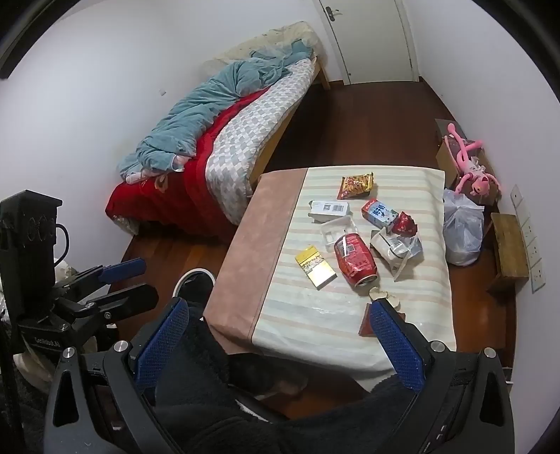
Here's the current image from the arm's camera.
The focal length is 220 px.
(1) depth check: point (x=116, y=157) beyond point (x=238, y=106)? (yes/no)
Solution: Yes.
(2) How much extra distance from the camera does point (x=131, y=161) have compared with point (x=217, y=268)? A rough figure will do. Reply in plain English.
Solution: Point (x=131, y=161) sits 19 cm further back.
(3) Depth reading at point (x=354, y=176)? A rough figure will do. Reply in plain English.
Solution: Looks like 61 cm.
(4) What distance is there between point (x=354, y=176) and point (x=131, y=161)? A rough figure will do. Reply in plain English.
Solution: I get 169 cm.
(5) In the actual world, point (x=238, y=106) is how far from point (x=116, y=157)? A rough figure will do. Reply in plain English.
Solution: About 130 cm.
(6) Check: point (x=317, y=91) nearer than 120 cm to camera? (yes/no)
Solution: No.
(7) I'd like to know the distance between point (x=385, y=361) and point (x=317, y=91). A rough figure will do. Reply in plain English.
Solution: The distance is about 271 cm.
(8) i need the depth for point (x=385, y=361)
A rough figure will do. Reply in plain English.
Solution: Maybe 33 cm.
